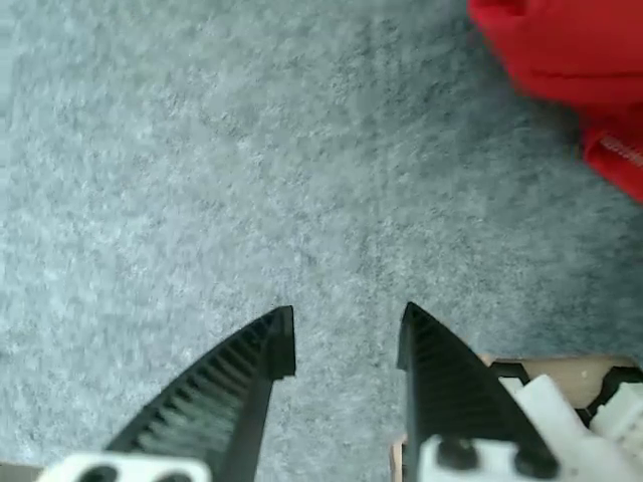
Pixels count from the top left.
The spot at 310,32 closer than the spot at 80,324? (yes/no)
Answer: Yes
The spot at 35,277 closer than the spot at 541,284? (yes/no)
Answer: No
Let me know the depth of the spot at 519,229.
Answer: 20.6cm
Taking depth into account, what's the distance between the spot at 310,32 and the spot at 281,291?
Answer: 12.2cm
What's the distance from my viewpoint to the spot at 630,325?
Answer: 20.9cm
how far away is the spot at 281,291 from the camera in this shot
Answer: 23.1cm
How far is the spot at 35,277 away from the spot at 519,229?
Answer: 25.2cm
